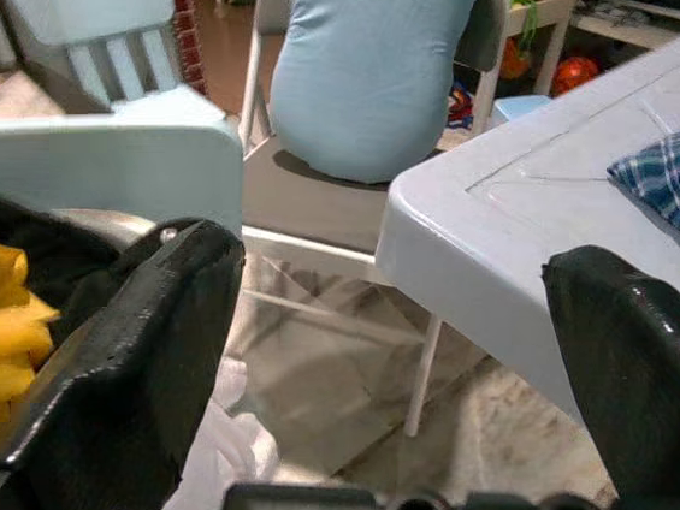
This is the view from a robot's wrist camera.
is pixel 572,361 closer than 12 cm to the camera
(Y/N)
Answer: Y
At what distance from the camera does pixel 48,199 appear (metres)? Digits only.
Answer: 0.497
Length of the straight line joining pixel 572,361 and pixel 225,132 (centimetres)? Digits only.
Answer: 44.4
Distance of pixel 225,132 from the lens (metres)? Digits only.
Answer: 0.483
